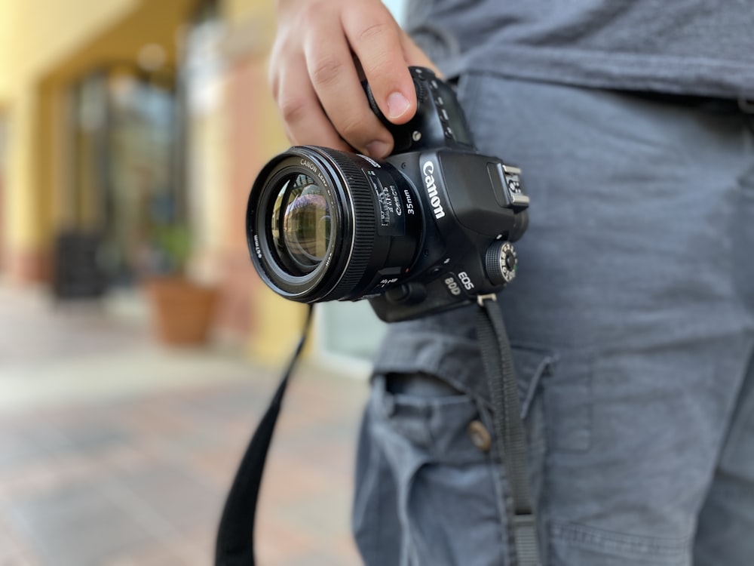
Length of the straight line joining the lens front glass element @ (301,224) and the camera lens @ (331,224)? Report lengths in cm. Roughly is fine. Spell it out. Three centimetres
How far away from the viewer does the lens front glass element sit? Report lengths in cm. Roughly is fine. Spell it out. Forty-seven centimetres
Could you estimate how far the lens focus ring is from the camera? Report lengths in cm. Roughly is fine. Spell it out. Forty-four centimetres
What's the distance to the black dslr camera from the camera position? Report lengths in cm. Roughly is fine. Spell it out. Forty-six centimetres
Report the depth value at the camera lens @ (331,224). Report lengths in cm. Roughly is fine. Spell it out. Forty-four centimetres
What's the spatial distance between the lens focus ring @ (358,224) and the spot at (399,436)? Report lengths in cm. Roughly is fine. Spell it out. Thirteen centimetres
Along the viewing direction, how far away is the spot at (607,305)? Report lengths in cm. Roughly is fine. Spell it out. Forty-eight centimetres
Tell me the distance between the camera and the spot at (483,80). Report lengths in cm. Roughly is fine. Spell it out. Forty-nine centimetres
